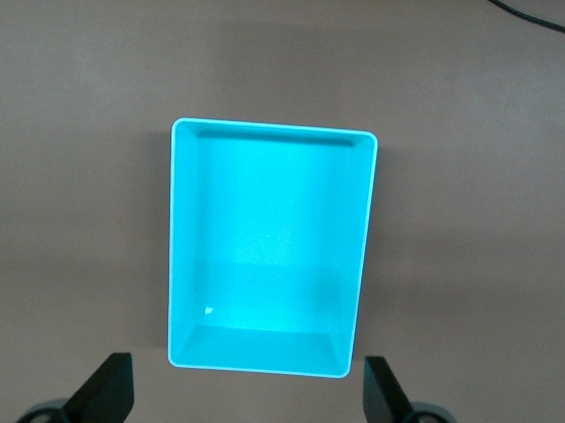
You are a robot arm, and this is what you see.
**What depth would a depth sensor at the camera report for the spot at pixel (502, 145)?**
approximately 564 millimeters

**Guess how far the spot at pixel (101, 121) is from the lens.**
approximately 556 millimeters

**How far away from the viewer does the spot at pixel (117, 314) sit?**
approximately 607 millimeters

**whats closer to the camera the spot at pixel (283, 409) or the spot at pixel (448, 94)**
the spot at pixel (448, 94)

